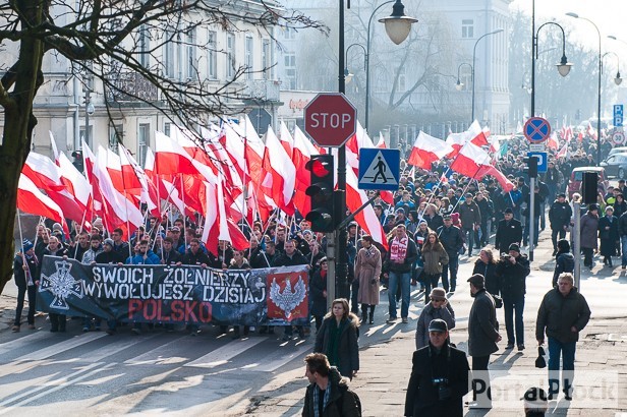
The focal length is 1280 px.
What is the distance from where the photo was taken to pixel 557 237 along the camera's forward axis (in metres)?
30.6

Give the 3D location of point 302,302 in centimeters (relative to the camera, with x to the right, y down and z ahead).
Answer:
(-15, 135, 1830)

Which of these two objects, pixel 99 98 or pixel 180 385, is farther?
pixel 99 98

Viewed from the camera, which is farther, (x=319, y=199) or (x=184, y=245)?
(x=184, y=245)

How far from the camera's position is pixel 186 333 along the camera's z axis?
18969 mm

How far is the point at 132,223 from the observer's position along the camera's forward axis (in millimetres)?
21094

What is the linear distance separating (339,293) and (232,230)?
452 centimetres

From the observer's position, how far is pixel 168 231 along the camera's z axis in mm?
21266

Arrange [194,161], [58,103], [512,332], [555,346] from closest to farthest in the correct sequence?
[555,346] < [512,332] < [194,161] < [58,103]

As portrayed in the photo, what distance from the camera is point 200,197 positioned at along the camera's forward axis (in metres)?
22.4

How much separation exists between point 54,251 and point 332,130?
6.01 meters

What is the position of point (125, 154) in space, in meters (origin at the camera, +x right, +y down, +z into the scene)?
(-2.80, -0.81, 19.03)

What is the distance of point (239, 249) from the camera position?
65.7 feet

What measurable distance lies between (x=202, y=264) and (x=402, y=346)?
3235mm

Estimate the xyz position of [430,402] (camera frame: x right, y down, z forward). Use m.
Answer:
(0.91, 1.51, 9.95)

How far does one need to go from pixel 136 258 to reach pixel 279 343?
274 centimetres

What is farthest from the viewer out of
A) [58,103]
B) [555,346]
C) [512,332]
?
[58,103]

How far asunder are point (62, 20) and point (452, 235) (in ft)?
63.8

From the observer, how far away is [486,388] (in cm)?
1368

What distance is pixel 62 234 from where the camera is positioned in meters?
22.7

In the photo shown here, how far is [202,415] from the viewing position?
1369 centimetres

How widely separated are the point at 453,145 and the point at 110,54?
2766cm
